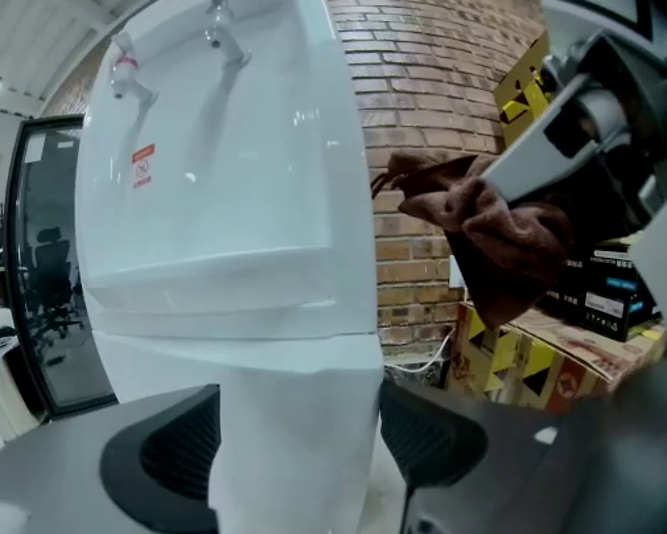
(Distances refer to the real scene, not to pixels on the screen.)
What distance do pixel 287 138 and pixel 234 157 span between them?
1.77 inches

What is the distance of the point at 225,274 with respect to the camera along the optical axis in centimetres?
9.5

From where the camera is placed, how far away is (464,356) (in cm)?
45.1

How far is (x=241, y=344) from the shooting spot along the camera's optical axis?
0.12 m

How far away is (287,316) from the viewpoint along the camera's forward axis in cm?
11.9

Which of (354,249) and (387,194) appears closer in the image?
(354,249)

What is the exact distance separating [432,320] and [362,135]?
554 mm

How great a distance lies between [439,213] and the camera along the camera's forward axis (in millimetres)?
127

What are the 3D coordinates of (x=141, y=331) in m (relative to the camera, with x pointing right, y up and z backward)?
(-0.157, -0.051, -0.113)

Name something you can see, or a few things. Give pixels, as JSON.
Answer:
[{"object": "cloth", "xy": [498, 226]}]

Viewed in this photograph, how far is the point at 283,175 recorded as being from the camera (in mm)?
139

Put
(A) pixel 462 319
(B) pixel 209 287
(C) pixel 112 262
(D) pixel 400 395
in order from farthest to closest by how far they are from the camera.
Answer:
(A) pixel 462 319 → (C) pixel 112 262 → (B) pixel 209 287 → (D) pixel 400 395

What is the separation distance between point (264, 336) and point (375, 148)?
21.70 inches

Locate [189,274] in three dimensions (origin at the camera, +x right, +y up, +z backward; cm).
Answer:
(-7.6, -0.3, -8.9)

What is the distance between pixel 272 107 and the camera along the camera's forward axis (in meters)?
0.14

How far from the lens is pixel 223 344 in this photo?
11.7cm

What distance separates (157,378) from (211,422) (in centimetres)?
7.3

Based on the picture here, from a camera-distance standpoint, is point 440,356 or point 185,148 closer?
point 185,148
